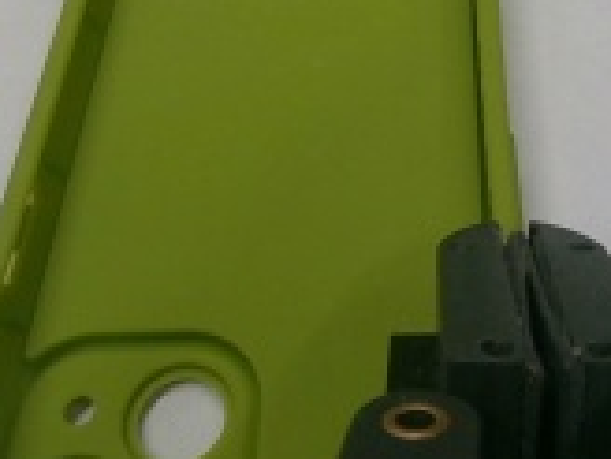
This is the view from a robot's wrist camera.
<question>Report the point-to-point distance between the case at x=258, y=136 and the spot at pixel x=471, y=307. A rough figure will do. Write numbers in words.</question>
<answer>seven centimetres</answer>
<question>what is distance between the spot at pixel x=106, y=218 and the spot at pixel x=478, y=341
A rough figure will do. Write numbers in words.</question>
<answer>eight centimetres</answer>
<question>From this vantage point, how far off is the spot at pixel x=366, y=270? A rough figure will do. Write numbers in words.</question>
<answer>twelve centimetres</answer>
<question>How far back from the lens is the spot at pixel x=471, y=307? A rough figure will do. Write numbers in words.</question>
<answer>eight centimetres</answer>
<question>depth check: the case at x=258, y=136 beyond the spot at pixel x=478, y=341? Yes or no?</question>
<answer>yes</answer>
